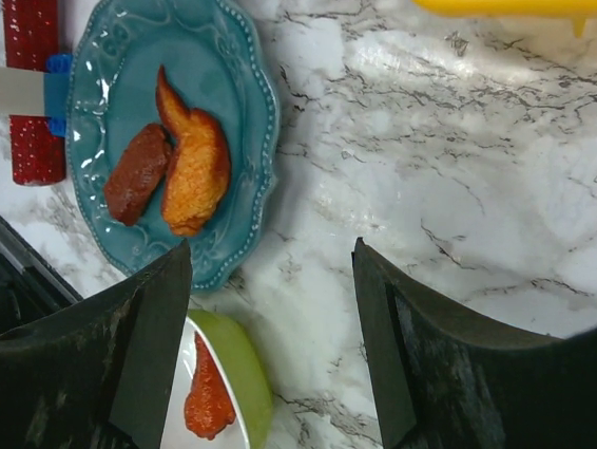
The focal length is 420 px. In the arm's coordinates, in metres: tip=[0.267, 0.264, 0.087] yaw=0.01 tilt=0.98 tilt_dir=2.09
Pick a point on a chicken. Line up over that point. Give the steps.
Chicken: at (209, 410)
Going straight down, the gripper lands at: (362, 229)
Offset right in the image ≈ -0.089 m
Offset up in the image ≈ -0.112 m
Image right, in the arm's axes = (cos(yaw), sin(yaw)) = (cos(0.01), sin(0.01)) = (1.000, 0.010)
Image up, in the arm's axes = (-sin(yaw), cos(yaw)) = (-0.010, 1.000)
Move = offset right × image right + offset up × image up = -0.089 × (1.000, 0.010) + (-0.112) × (-0.010, 1.000) = (-0.088, -0.113) m
Goal = tip + move = (0.267, 0.264) + (-0.088, -0.113) = (0.179, 0.151) m
Distance to move = √((-0.088)² + (-0.113)²) = 0.143 m
Lined up before moving (within 0.02 m)? 0.143 ≥ 0.02, so no
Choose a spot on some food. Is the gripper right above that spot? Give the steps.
Food: at (139, 170)
Going straight down, the gripper lands at: (362, 229)
Offset right in the image ≈ -0.142 m
Offset up in the image ≈ 0.031 m
Image right, in the arm's axes = (cos(yaw), sin(yaw)) = (cos(0.01), sin(0.01)) = (1.000, 0.010)
Image up, in the arm's axes = (-sin(yaw), cos(yaw)) = (-0.010, 1.000)
Move = offset right × image right + offset up × image up = -0.142 × (1.000, 0.010) + 0.031 × (-0.010, 1.000) = (-0.142, 0.030) m
Goal = tip + move = (0.267, 0.264) + (-0.142, 0.030) = (0.125, 0.294) m
Distance to move = √((-0.142)² + 0.030²) = 0.145 m
Lined up (within 0.02 m)? 0.145 ≥ 0.02, so no
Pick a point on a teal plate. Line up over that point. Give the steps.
Teal plate: at (170, 16)
Going straight down, the gripper lands at: (362, 229)
Offset right in the image ≈ -0.118 m
Offset up in the image ≈ 0.125 m
Image right, in the arm's axes = (cos(yaw), sin(yaw)) = (cos(0.01), sin(0.01)) = (1.000, 0.010)
Image up, in the arm's axes = (-sin(yaw), cos(yaw)) = (-0.010, 1.000)
Move = offset right × image right + offset up × image up = -0.118 × (1.000, 0.010) + 0.125 × (-0.010, 1.000) = (-0.119, 0.124) m
Goal = tip + move = (0.267, 0.264) + (-0.119, 0.124) = (0.148, 0.388) m
Distance to move = √((-0.119)² + 0.124²) = 0.172 m
Lined up before moving (within 0.02 m)? 0.172 ≥ 0.02, so no
